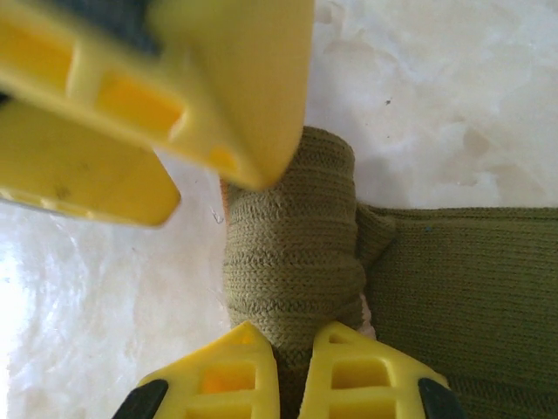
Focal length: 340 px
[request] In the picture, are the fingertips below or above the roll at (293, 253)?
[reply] below
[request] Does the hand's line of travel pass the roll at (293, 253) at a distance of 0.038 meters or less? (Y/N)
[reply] Y
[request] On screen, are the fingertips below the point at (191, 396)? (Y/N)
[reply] N
